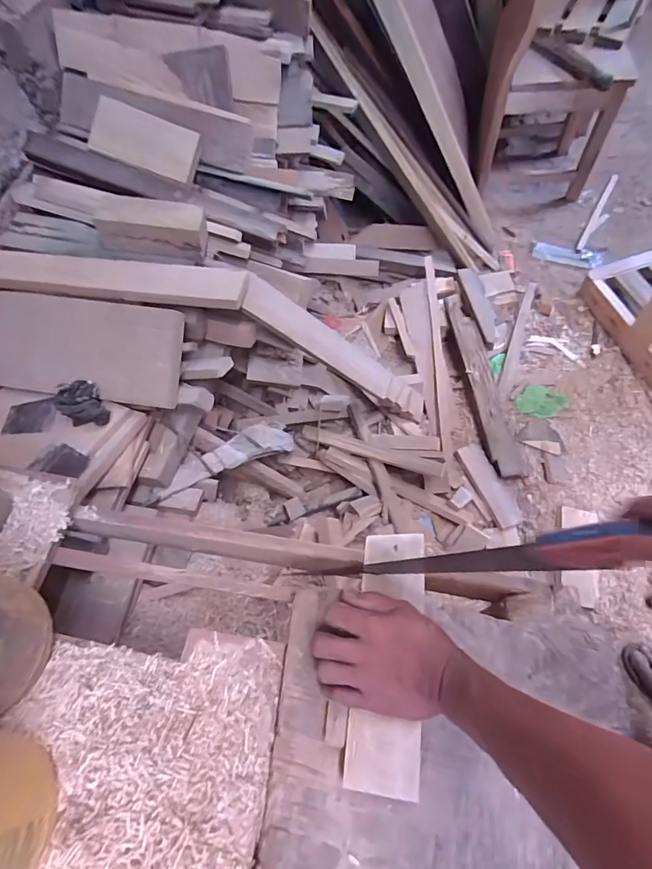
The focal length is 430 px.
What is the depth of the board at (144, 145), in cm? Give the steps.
Edge pixels: (92, 120), (198, 163)
True size ~ 24.5 cm
Size in the image = sqrt((198 - 92)**2 + (163 - 120)**2) = 114 px
Distance from the camera = focal length * true size / size in the image = 430 * 24.5 / 114 = 92.4 cm
